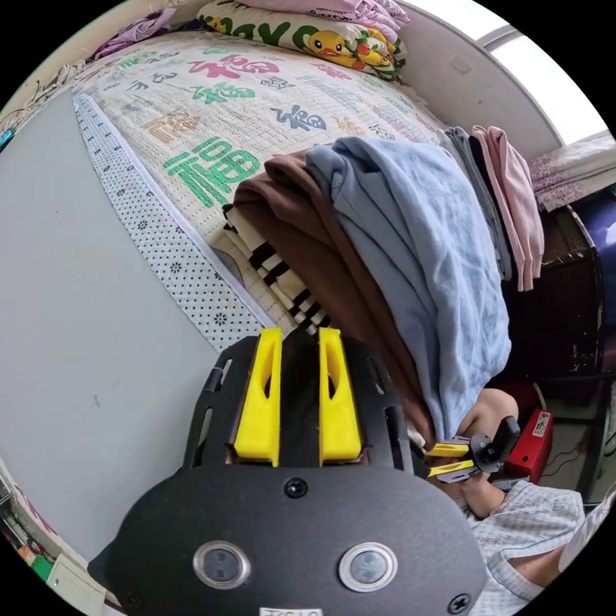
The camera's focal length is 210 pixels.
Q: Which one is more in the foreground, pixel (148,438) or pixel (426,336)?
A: pixel (148,438)
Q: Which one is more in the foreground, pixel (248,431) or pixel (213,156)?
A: pixel (248,431)
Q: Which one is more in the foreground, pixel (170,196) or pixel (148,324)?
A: pixel (148,324)
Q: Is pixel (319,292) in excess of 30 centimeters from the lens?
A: No.
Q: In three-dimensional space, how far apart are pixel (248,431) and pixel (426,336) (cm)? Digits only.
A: 21.4
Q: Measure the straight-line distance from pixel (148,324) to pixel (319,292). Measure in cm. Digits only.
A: 16.6
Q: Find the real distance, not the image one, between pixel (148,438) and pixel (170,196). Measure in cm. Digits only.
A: 24.9
